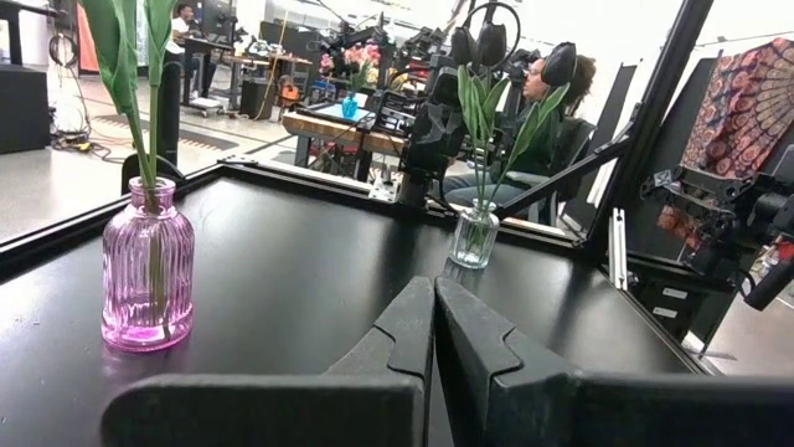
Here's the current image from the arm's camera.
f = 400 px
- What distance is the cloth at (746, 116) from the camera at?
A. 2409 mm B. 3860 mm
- A. 2409 mm
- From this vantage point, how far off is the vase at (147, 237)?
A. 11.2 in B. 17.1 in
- A. 11.2 in
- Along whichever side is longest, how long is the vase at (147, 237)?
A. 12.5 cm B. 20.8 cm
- A. 12.5 cm
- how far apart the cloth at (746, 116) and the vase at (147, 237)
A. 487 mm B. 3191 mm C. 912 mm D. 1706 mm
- B. 3191 mm
